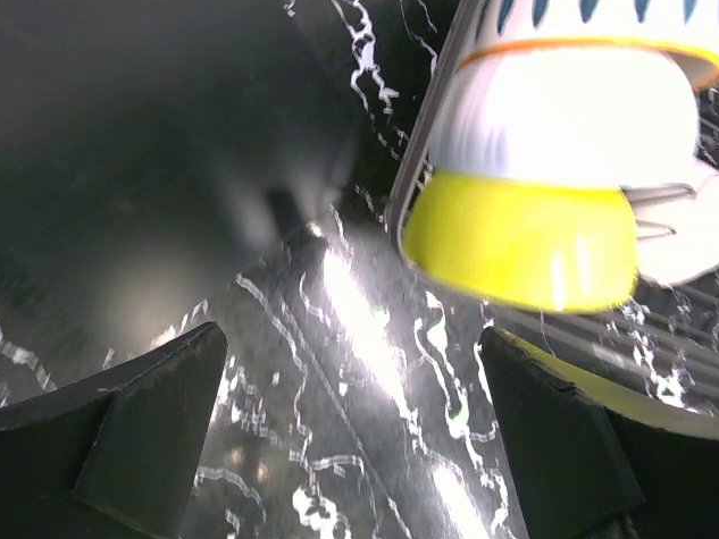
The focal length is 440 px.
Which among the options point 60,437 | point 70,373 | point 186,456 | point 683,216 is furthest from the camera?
point 683,216

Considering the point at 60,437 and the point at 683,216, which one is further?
the point at 683,216

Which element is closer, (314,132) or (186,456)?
(186,456)

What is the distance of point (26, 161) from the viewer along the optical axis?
0.25 meters

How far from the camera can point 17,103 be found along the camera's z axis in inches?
9.57

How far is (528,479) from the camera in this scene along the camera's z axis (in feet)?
0.36

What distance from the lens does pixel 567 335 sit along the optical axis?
36.0 centimetres

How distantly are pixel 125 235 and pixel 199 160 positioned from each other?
0.209ft

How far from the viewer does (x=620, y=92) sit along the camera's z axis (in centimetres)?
16.6

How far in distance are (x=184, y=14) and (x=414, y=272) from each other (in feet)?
0.71

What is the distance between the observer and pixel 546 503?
0.323 ft

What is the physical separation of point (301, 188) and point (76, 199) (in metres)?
0.13

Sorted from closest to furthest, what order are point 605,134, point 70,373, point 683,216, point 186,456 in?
point 186,456, point 605,134, point 70,373, point 683,216

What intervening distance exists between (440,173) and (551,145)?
0.05 metres

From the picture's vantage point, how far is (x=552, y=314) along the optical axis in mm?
353

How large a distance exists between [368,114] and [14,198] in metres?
0.22

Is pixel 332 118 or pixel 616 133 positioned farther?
pixel 332 118

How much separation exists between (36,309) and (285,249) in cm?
15.2

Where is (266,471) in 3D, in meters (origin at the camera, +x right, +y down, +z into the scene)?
(-0.067, 0.145, 0.315)

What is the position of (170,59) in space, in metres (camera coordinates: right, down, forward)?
(-0.110, -0.123, 0.258)

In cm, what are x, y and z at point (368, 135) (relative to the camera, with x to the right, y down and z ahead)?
(0.6, -8.9, 29.4)

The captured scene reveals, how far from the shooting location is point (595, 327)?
366 millimetres

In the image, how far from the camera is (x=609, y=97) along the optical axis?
0.17 meters
